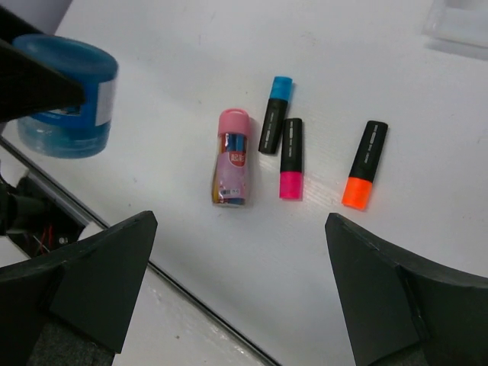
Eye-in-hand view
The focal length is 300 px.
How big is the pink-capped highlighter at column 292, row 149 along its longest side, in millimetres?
106 mm

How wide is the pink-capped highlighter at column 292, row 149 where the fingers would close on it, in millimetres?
27 mm

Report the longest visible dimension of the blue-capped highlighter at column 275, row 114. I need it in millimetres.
107 mm

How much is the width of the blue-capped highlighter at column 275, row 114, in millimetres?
26 mm

